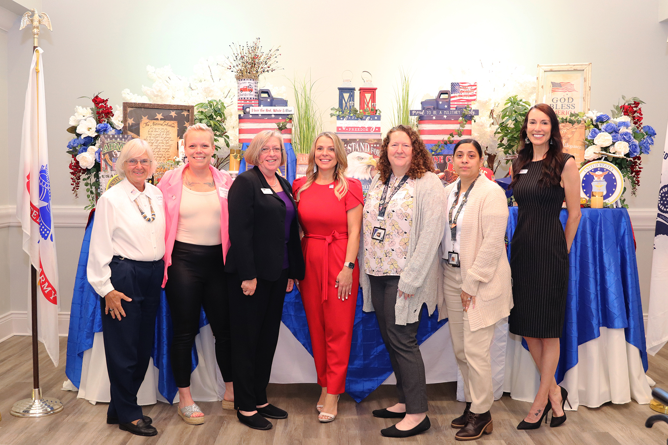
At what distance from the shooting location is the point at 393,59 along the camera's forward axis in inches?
172

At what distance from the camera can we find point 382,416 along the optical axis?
2.85 meters

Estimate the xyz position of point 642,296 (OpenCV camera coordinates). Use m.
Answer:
(2.87, 0.69, 4.48)

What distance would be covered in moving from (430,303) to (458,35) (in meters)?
2.85

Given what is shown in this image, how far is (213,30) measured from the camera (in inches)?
173

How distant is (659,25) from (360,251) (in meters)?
3.71

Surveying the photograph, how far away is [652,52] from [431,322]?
3362 millimetres

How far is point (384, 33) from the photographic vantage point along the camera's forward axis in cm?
436

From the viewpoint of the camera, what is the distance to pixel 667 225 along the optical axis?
2873 mm

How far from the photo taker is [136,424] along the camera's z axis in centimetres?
262

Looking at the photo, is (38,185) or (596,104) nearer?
(38,185)

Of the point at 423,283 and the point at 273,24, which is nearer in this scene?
the point at 423,283

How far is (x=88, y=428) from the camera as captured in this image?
105 inches

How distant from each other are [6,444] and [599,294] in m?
3.41

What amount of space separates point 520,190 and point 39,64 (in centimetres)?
287

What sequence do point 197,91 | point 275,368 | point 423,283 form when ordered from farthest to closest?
point 197,91, point 275,368, point 423,283

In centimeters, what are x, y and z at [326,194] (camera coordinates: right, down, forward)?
(-4, -16, 269)

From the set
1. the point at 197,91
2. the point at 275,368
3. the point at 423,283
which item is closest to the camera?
the point at 423,283

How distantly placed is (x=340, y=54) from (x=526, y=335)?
2.94 metres

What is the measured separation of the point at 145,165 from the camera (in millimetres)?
2580

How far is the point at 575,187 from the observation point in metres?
2.54

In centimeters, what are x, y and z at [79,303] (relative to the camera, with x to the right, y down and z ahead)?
(-157, 50, 297)

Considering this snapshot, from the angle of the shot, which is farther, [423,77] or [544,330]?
[423,77]
